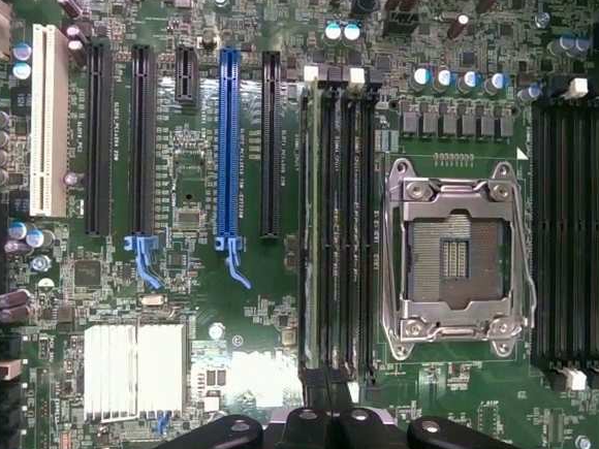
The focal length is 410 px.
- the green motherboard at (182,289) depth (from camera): 200 mm
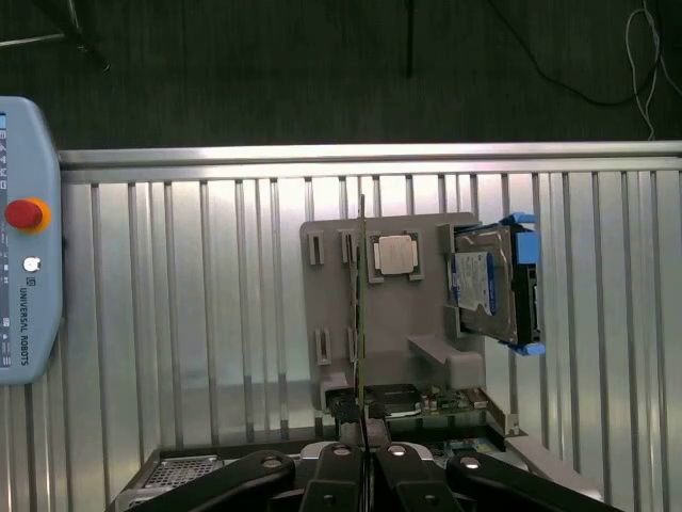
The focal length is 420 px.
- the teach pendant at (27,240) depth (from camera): 426 mm
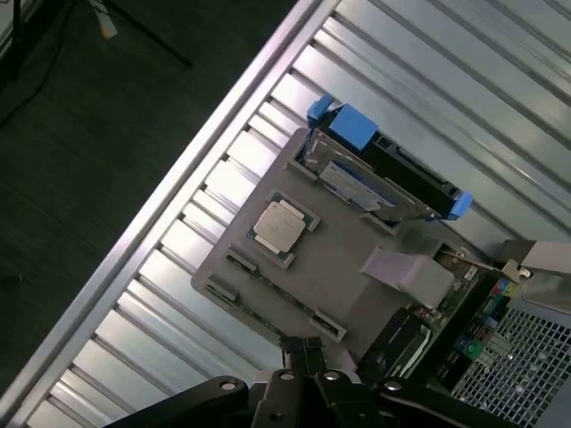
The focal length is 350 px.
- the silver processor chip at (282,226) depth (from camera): 359 mm
